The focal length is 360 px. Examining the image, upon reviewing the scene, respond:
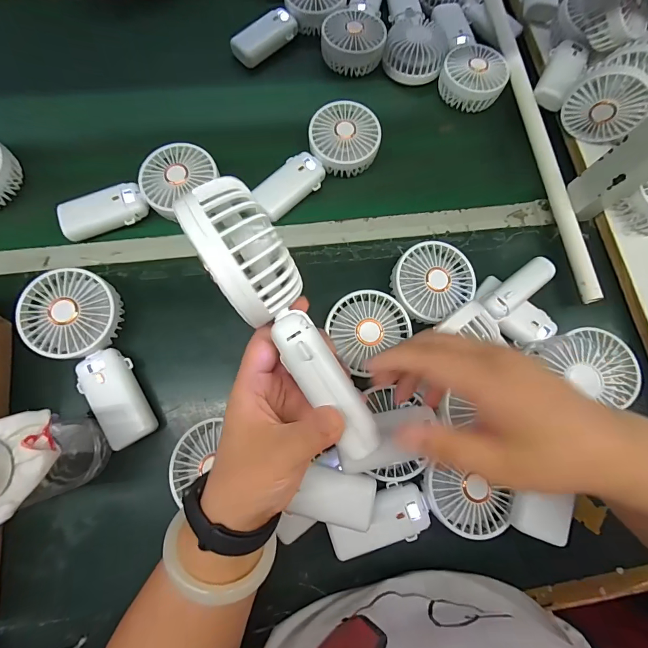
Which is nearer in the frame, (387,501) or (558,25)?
(387,501)

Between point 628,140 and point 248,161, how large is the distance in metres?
0.454

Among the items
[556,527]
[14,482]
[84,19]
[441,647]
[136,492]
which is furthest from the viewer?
[84,19]

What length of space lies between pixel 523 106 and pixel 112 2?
0.552 meters

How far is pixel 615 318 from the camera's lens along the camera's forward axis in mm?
448

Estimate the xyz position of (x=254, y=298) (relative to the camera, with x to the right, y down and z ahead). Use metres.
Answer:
(-0.038, -0.014, 0.196)

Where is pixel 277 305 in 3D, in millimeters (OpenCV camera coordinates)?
(-27, -11, 214)

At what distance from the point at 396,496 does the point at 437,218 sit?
1.069 ft

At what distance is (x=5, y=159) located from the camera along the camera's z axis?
1.322ft

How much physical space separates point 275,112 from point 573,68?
399 mm

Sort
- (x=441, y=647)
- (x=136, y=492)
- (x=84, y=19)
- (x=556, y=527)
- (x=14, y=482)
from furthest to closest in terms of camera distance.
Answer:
(x=84, y=19) → (x=136, y=492) → (x=556, y=527) → (x=14, y=482) → (x=441, y=647)

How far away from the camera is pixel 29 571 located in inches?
13.19

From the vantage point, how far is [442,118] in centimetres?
50.0

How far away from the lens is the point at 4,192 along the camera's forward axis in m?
0.413

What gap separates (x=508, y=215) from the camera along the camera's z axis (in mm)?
468

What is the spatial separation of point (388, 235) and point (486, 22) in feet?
1.198

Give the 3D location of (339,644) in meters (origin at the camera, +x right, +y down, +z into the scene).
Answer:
(0.010, 0.210, 0.248)

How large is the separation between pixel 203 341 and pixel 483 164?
42.8 centimetres

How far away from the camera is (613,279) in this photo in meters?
0.454

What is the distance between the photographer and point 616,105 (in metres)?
0.416

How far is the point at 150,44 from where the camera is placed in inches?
18.54

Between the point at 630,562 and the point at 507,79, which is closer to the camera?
the point at 630,562

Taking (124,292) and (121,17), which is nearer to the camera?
(124,292)
